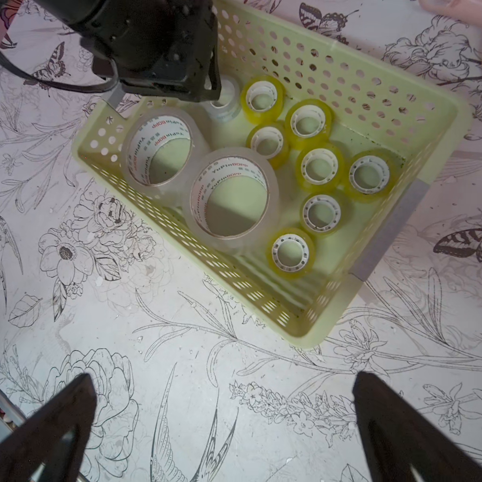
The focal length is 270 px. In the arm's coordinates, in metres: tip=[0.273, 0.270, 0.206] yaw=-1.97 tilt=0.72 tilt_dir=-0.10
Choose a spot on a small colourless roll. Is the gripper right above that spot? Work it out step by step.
Small colourless roll: pixel (225, 111)
Where the gripper would land: (274, 333)
Offset right in the image ≈ -0.050 m
Offset up in the image ≈ 0.240 m
Image right, in the arm's axes = (cos(yaw), sin(yaw)) = (cos(-1.97), sin(-1.97)) = (-0.389, -0.921)
Image up, in the arm's axes = (-sin(yaw), cos(yaw)) = (0.921, -0.389)
Move = offset right × image right + offset up × image up = -0.050 × (-0.389, -0.921) + 0.240 × (0.921, -0.389) = (0.240, -0.047) m
Target = tip + move = (0.273, 0.270) + (0.240, -0.047) = (0.513, 0.223) m
Distance to move = √(0.240² + (-0.047)²) = 0.245 m
Lined up (within 0.02 m)? 0.245 ≥ 0.02, so no
